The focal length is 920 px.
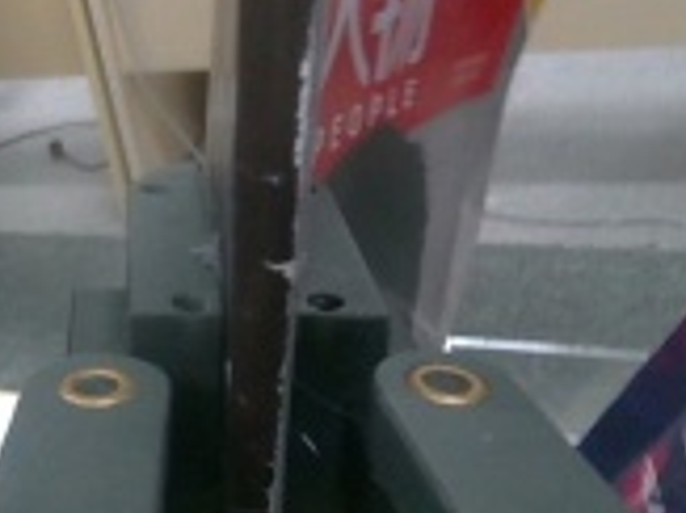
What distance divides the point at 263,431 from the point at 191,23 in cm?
153.7

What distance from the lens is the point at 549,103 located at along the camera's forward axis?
2.031 meters

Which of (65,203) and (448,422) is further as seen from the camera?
(65,203)

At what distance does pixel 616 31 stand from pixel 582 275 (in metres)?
0.380

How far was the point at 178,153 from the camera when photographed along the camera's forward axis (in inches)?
72.37

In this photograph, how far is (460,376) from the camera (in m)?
0.077

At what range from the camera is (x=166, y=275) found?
0.084m

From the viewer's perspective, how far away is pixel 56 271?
1.651 meters

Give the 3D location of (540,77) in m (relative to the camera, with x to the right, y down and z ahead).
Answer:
(0.422, -0.397, 2.127)

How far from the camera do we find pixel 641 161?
1.821m

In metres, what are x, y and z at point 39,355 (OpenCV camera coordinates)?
(-0.493, 0.165, 1.453)

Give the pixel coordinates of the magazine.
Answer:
[393, 31]

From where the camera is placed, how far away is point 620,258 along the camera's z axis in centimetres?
158.7

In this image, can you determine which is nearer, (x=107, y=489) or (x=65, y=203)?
(x=107, y=489)

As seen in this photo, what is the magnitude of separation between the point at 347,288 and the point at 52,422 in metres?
0.030

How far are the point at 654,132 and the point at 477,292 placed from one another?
0.599 meters

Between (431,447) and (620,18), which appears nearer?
(431,447)

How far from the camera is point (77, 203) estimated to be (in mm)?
1842
